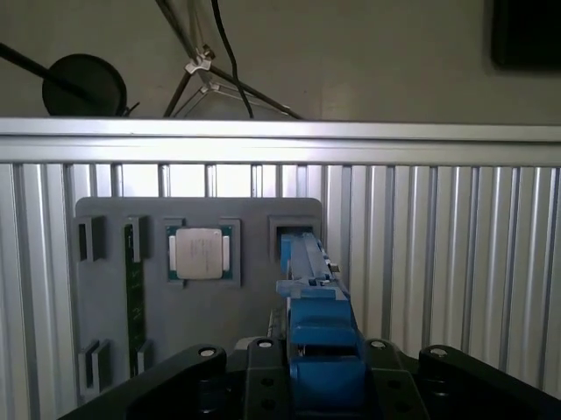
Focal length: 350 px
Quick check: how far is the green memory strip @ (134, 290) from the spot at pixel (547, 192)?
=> Somewhere around 388 mm.
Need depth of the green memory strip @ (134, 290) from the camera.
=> Roughly 279 mm from the viewpoint.
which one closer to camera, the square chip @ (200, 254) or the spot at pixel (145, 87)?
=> Going with the square chip @ (200, 254).
